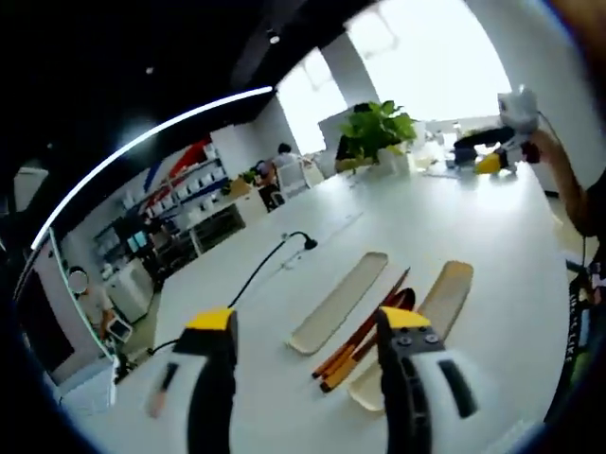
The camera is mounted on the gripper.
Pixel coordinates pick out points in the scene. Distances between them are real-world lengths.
Please determine how far apart pixel <332, 333> and pixel <339, 103> are. -> 11 ft
How much farther away does pixel <339, 103> sit than pixel <332, 333>? -> 8 ft
In this picture, how far from the camera is pixel <206, 241>? -> 12 ft
Now determine: pixel <203, 151> or pixel <301, 99>, which is farther from the camera? -> pixel <203, 151>
Which lies at a shorter distance from the camera: pixel <250, 137> or pixel <160, 311>? -> pixel <160, 311>
